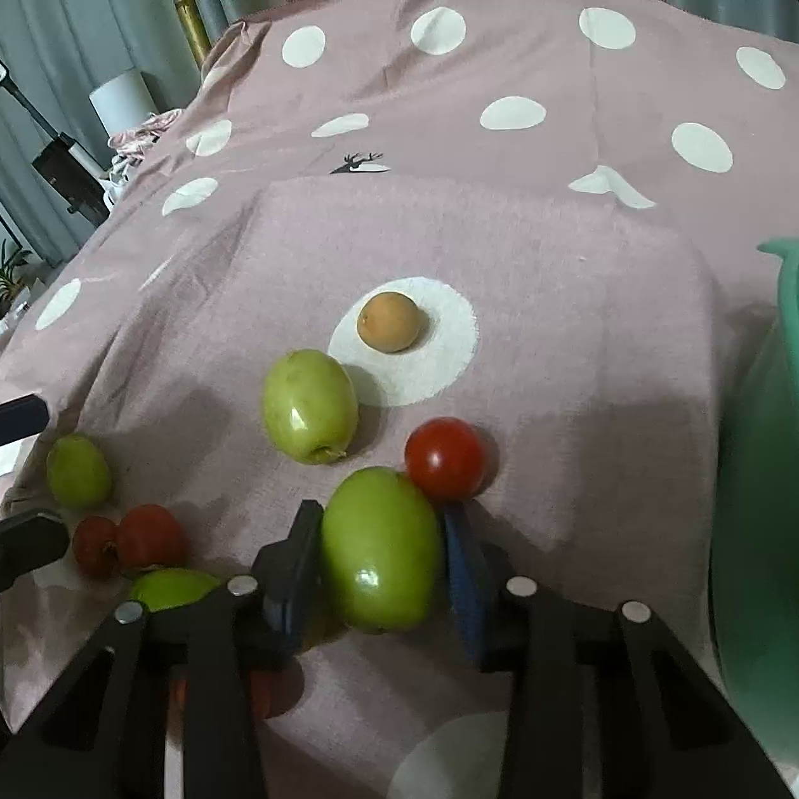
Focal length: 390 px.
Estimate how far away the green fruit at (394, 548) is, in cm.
10.5
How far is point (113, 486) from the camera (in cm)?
16.1
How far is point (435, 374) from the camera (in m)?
0.158
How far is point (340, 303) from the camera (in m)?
0.191
